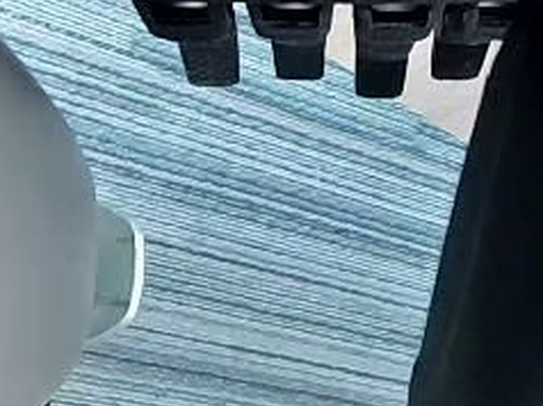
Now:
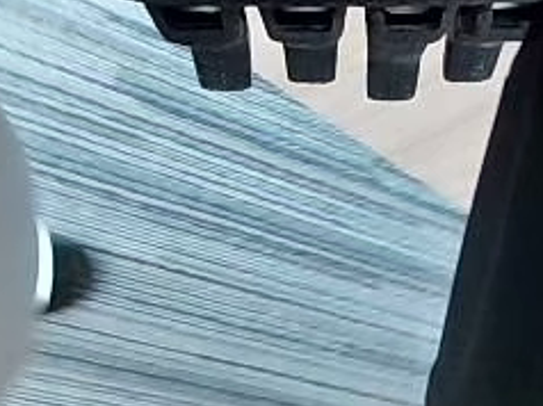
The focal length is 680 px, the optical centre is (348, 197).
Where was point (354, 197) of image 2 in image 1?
[396, 167]
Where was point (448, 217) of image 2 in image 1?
hidden
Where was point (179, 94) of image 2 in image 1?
hidden
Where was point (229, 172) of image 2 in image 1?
[257, 143]
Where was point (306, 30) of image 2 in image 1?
on the gripper
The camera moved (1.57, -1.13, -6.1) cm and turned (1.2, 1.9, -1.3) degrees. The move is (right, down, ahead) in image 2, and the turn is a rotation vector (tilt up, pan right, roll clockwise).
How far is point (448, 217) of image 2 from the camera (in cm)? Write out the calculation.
Match in image 1: hidden, so can't triangulate
Depth by eye ~ 69.9 cm
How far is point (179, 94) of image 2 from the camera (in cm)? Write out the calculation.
Match in image 1: hidden, so can't triangulate
Depth by eye ~ 59.9 cm
